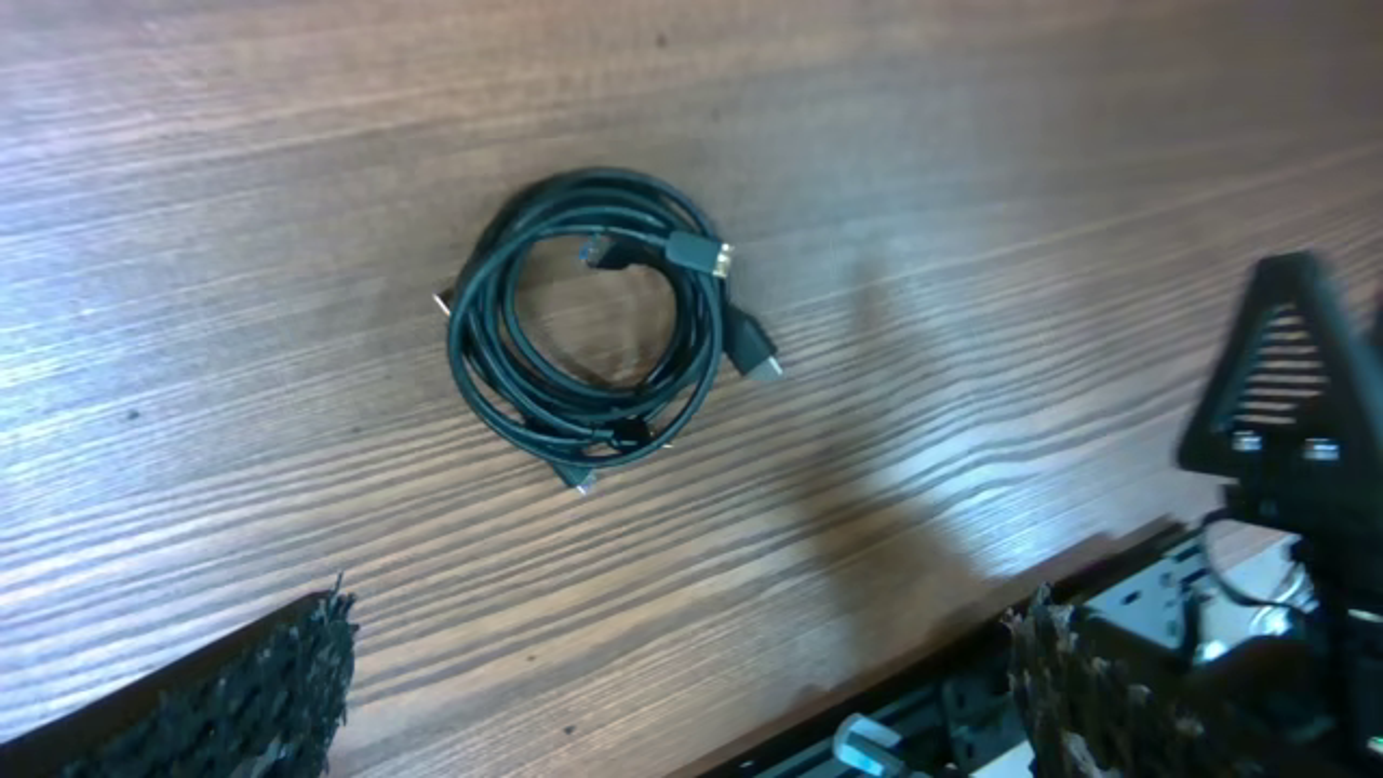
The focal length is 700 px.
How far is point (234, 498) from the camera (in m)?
0.284
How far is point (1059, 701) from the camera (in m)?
0.086
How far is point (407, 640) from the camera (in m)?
0.315
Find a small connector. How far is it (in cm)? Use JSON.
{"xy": [694, 251], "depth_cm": 27.3}
